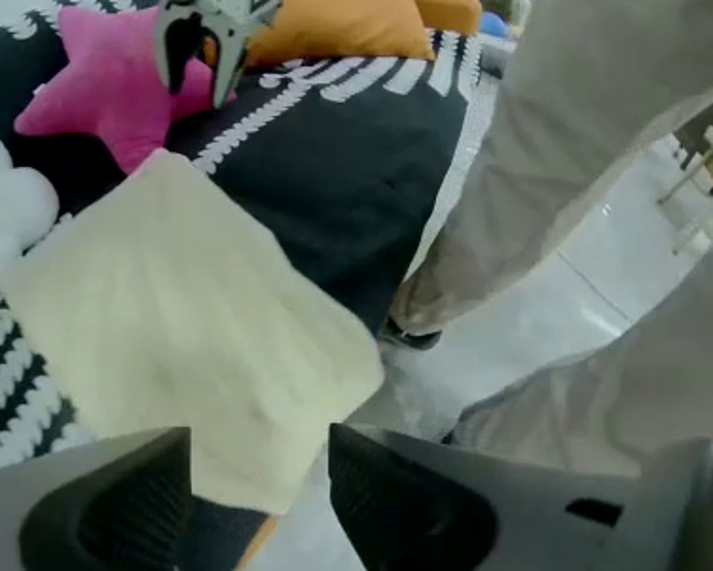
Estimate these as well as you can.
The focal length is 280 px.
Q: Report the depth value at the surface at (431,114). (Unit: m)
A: Roughly 0.496 m.
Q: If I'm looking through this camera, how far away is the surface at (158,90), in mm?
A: Its depth is about 306 mm.
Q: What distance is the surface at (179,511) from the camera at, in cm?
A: Roughly 7.0 cm.
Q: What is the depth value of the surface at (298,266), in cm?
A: It's roughly 27.3 cm from the lens.
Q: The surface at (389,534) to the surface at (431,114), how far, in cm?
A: I'd say 58.2 cm.
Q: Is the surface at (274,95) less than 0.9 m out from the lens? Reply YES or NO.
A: YES
